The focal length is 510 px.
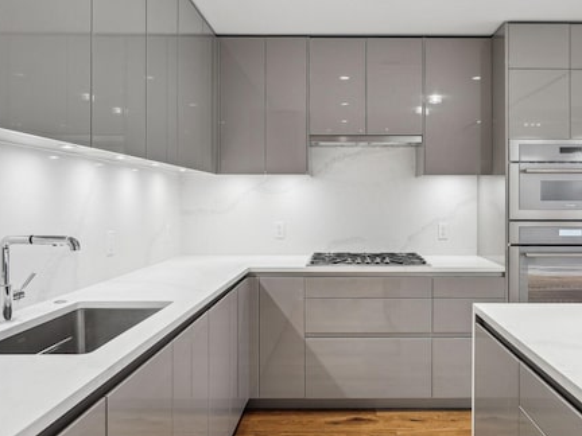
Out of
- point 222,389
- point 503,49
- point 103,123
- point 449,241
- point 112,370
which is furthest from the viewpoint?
point 449,241

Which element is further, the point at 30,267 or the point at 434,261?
the point at 434,261

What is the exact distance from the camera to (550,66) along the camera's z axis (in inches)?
118

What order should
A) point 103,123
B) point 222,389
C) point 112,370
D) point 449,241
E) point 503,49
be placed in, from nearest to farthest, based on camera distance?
point 112,370, point 103,123, point 222,389, point 503,49, point 449,241

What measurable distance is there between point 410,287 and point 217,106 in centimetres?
175

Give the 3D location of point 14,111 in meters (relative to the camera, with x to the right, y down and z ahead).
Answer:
(-0.69, -0.27, 1.36)

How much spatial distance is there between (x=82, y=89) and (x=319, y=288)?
1922 millimetres

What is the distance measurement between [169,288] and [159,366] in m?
0.74

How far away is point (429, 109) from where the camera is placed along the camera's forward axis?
334cm

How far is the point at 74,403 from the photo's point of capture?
3.75 feet

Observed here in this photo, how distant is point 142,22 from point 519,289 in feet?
8.43

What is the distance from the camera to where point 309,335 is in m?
3.21

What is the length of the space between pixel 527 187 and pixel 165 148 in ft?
7.06

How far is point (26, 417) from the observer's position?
1007mm

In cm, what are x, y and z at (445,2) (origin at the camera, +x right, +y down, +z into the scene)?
(87, -122, 273)

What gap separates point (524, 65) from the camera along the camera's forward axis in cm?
301

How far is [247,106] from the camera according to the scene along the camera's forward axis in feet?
11.4

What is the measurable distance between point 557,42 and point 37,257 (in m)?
3.07

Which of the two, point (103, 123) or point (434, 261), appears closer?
point (103, 123)

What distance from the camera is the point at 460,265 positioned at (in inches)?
125

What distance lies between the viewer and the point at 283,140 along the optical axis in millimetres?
3470

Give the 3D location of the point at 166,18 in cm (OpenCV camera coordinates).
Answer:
(-59, -97, 249)

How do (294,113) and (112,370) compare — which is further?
(294,113)
